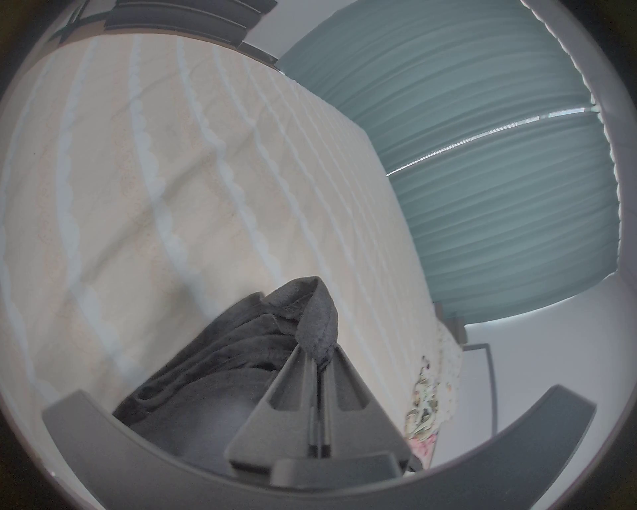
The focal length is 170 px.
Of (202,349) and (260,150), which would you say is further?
(260,150)

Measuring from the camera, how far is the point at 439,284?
1.451m

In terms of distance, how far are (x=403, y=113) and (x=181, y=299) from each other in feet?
5.317

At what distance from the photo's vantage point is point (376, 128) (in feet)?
3.791

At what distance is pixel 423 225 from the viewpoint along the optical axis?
51.27 inches

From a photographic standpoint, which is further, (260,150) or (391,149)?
(391,149)

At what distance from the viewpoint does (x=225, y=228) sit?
146 millimetres

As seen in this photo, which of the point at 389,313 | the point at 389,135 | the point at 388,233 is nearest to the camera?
the point at 389,313

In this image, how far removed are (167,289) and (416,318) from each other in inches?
30.40

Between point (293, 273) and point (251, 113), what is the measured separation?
252 millimetres

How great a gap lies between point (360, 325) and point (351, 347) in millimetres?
47

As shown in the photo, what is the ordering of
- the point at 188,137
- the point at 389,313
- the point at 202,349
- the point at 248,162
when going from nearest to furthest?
the point at 202,349 → the point at 188,137 → the point at 248,162 → the point at 389,313

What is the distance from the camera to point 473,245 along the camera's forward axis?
3.733 feet

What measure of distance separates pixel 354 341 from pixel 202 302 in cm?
22.9

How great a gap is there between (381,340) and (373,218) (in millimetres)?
332

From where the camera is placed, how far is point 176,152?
118mm

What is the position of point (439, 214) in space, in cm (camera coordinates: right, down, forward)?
(98.5, -33.1, 120.1)

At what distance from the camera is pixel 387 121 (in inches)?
42.75

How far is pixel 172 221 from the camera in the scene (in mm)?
110

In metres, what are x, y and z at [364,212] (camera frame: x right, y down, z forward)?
(0.125, -0.115, 0.444)

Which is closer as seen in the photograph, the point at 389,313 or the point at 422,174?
the point at 389,313

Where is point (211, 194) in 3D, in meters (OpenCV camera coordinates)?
(-0.100, -0.058, 0.142)

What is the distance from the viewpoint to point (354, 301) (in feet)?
0.937
